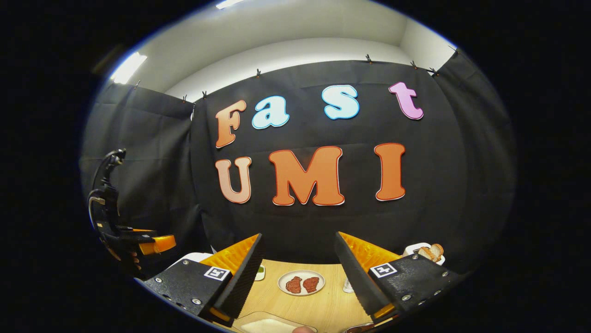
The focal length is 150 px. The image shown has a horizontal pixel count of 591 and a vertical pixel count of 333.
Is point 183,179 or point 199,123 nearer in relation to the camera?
point 183,179

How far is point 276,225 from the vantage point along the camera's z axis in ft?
2.558

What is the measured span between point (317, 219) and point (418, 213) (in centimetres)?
55.7

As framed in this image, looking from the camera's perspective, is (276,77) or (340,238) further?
(276,77)

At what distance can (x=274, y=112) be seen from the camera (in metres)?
0.791

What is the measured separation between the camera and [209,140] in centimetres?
96.2

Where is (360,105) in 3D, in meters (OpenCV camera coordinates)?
(0.330, -0.375, 0.648)

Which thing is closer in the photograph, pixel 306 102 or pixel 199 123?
pixel 306 102

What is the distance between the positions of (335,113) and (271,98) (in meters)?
0.405

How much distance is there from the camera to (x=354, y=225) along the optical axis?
654 mm

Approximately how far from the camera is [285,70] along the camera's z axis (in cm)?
79.7

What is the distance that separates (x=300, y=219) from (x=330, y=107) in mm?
684

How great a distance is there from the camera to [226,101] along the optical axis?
93.1cm

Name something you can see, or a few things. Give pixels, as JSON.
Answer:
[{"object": "white tray", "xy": [270, 323]}]

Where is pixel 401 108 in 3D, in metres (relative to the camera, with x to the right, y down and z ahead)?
(0.564, -0.371, 0.581)

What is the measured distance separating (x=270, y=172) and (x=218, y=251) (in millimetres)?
1016

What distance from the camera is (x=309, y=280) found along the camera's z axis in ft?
1.579

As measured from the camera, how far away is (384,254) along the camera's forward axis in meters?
0.084
